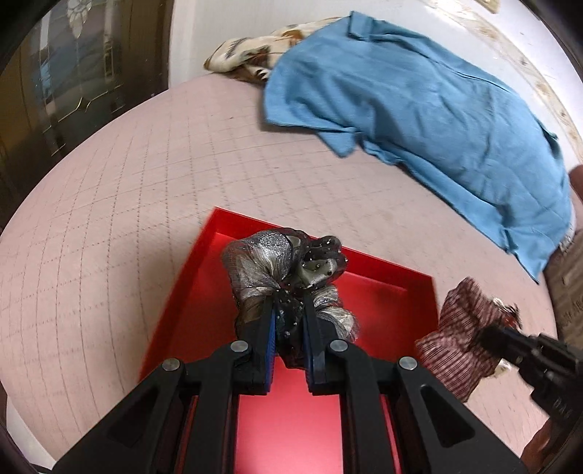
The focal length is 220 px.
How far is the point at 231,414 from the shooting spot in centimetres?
4.9

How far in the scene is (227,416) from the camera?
4.6 cm

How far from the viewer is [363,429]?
4.0cm

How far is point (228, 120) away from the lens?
0.346 m

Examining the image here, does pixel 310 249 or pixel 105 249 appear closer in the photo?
pixel 310 249

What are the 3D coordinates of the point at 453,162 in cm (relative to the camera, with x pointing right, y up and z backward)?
(35.3, 17.7, -36.1)

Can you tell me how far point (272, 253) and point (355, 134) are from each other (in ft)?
1.183

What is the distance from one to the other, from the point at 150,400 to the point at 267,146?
34.1 cm

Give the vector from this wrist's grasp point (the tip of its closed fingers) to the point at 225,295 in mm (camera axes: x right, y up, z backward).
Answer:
(-52, -7, -44)

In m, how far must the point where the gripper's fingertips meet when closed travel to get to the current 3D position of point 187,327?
0.085

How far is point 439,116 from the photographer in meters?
0.326

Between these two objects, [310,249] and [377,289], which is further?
[377,289]

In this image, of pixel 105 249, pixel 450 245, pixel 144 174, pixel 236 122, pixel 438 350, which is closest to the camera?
pixel 438 350

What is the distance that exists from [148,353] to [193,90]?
0.547m

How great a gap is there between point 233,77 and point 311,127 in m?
0.321

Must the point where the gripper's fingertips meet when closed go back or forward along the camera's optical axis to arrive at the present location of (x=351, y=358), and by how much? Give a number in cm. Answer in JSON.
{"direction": "back", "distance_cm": 6.2}

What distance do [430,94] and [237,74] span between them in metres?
0.476

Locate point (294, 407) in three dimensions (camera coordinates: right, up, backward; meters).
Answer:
(0.004, -0.122, -0.135)

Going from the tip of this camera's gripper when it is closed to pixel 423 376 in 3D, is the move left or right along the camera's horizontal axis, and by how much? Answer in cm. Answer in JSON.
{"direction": "right", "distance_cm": 4.4}

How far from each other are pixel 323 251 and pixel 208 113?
0.373m

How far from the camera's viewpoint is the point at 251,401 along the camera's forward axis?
0.132 m

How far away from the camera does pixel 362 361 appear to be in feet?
0.218

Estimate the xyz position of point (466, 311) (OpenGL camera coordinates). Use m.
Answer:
(0.128, -0.048, -0.118)

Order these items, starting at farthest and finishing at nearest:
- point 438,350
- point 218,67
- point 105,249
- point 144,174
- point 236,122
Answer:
point 218,67
point 236,122
point 144,174
point 105,249
point 438,350

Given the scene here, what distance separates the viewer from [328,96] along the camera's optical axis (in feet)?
1.189

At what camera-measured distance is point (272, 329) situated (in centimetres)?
9.4

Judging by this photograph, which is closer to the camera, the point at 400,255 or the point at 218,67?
the point at 400,255
